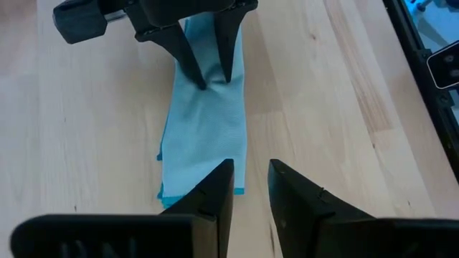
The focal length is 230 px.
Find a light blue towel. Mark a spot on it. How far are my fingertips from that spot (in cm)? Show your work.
Where the fingertips would meet: pixel (253, 172), depth ≈ 11.0 cm
Light blue towel: pixel (204, 137), depth ≈ 22.4 cm
Ahead = object depth - fingertip depth = 22.4 - 11.0 = 11.4 cm
Right of the fingertips ≈ -3.6 cm
Down from the fingertips ≈ -1.4 cm
Total distance = √(ahead² + right² + down²) = √(11.4² + (-3.6)² + (-1.4)²) = 12.0 cm
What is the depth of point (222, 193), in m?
0.073
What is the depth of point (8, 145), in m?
0.199
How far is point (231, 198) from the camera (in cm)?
8.9
